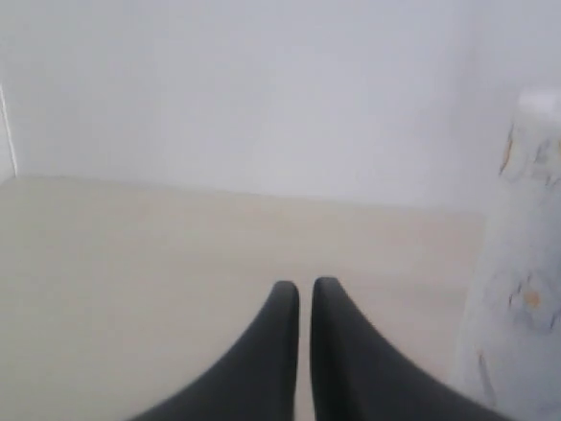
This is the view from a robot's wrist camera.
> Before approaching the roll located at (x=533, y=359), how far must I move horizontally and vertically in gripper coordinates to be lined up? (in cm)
10.3 cm right; 7.0 cm down
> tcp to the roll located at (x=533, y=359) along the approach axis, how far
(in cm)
8.0 cm
